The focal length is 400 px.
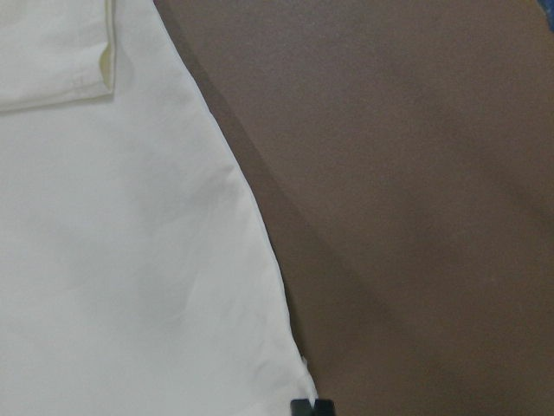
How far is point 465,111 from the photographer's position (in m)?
0.19

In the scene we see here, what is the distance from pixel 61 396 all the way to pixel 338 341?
0.15 m

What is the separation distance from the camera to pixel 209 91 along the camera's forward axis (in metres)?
0.22

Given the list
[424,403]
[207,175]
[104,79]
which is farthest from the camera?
[104,79]

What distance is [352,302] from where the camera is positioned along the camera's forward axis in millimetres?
188

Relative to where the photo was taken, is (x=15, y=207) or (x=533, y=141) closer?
(x=533, y=141)

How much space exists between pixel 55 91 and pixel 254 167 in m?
0.13

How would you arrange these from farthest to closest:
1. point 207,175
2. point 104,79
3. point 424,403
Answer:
point 104,79 → point 207,175 → point 424,403

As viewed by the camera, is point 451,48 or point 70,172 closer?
point 451,48

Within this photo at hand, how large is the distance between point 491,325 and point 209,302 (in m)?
0.13

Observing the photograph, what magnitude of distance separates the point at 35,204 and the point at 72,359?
8.9 cm

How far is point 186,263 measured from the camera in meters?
0.20

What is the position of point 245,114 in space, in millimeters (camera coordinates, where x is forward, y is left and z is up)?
(211, 17, 48)

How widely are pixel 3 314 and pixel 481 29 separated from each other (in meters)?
0.29

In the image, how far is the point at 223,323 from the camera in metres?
0.20

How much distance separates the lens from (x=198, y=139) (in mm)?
212

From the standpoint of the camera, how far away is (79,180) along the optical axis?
0.23m

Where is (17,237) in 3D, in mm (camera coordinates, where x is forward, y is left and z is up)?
(229, 149, -17)

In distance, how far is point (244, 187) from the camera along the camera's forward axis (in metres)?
0.20

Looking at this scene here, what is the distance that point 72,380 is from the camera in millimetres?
210

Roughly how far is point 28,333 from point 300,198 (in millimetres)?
166

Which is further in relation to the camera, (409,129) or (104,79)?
(104,79)

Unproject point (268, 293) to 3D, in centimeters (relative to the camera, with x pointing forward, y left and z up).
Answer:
(19.2, 0.4, -4.1)
